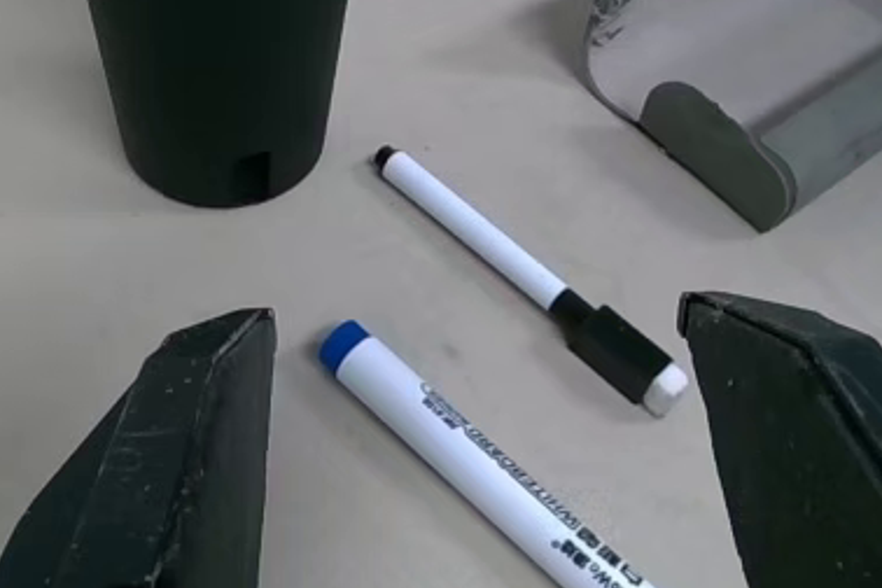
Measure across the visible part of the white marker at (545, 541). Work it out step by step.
Actual span ≈ 1.2 cm
Edge pixels: (529, 559), (570, 514)
Span in pixels = √((570 - 529)² + (559 - 514)²) = 61 px
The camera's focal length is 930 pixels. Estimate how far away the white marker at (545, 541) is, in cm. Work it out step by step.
Distance = focal length · actual span / span in pixels = 930 · 1.2 / 61 = 18.3 cm
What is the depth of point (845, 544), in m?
0.071
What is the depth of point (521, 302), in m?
0.231
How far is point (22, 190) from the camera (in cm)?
23.3
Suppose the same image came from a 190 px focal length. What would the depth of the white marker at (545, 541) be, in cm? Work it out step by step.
Distance = focal length · actual span / span in pixels = 190 · 1.2 / 61 = 3.7 cm
